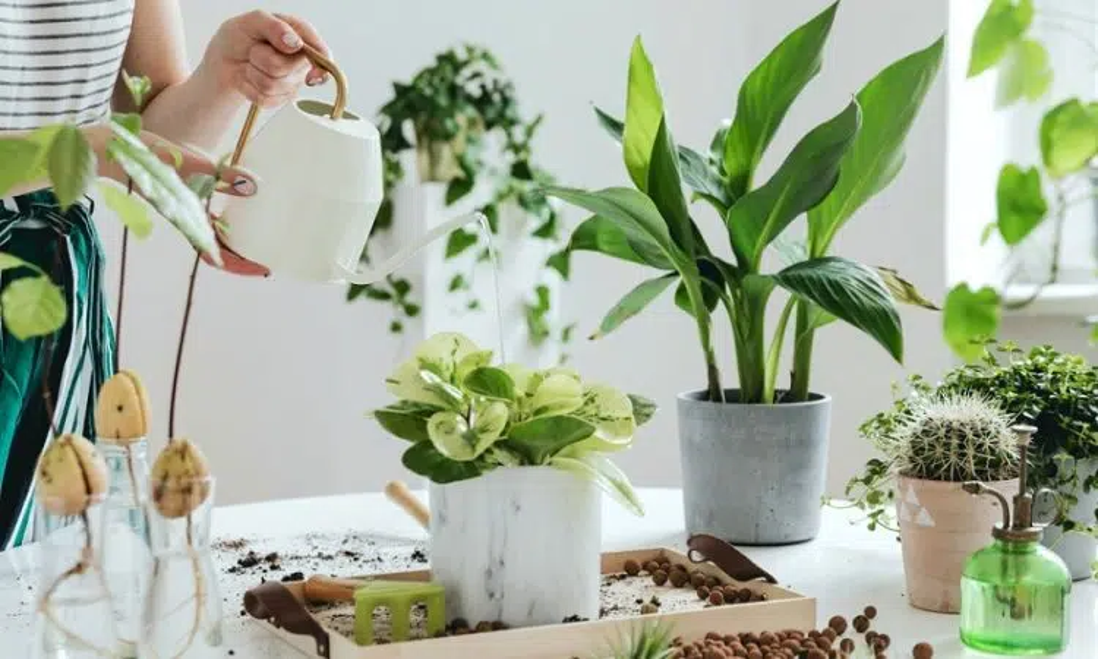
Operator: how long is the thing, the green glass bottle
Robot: 16 centimetres
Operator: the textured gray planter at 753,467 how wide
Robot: 14 centimetres
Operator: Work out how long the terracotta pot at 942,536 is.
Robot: 10 centimetres
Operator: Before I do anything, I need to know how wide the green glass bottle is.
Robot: 8 centimetres
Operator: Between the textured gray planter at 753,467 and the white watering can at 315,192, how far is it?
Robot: 52 centimetres
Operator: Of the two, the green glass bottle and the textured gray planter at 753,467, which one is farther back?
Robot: the textured gray planter
